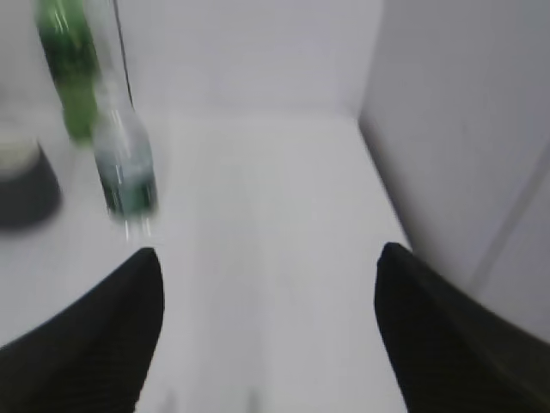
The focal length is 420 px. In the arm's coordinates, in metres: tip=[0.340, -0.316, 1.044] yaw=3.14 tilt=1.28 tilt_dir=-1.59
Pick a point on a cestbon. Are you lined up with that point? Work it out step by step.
Cestbon: pixel (125, 168)
Spot straight below the gripper: below the image
Offset right in the image ≈ -0.141 m
Offset up in the image ≈ 0.283 m
Image right, in the arm's axes = (cos(yaw), sin(yaw)) = (cos(3.14), sin(3.14)) = (-1.000, 0.002)
Image up, in the arm's axes = (-sin(yaw), cos(yaw)) = (-0.002, -1.000)
Move = offset right · image right + offset up · image up = -0.141 · (-1.000, 0.002) + 0.283 · (-0.002, -1.000) = (0.140, -0.283) m
Goal = tip + move = (0.340, -0.316) + (0.140, -0.283) = (0.480, -0.599) m
Length of the move = √(0.140² + (-0.283)²) = 0.316 m
Lined up (within 0.02 m)? 0.316 ≥ 0.02, so no
